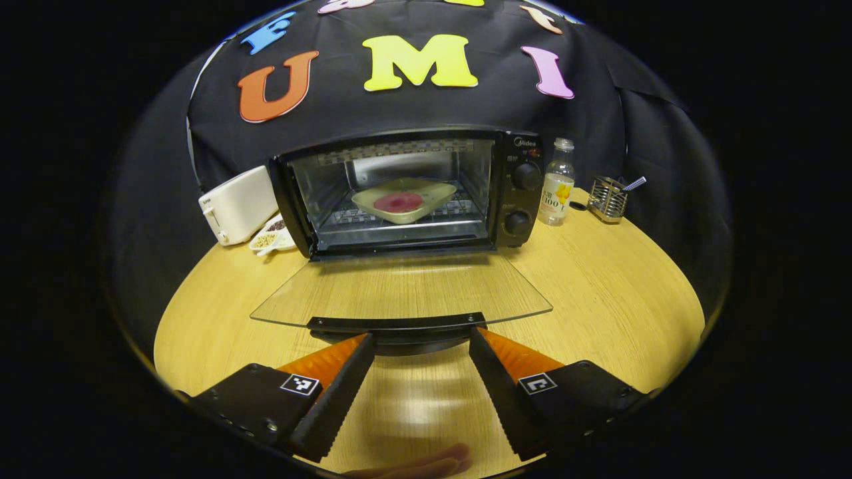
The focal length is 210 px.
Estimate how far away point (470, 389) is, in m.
0.143
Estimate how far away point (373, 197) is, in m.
0.332
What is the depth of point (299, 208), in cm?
24.0
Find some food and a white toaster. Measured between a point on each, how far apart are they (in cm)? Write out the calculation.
Food: at (401, 201), depth ≈ 31.3 cm
White toaster: at (247, 195), depth ≈ 36.3 cm
Offset across the image ≈ 39.0 cm
Depth offset = 36.3 − 31.3 = 5.0 cm
Straight-line distance = √(offset across the image² + depth offset²) = √(39.0² + 5.0²) = 39.3 cm
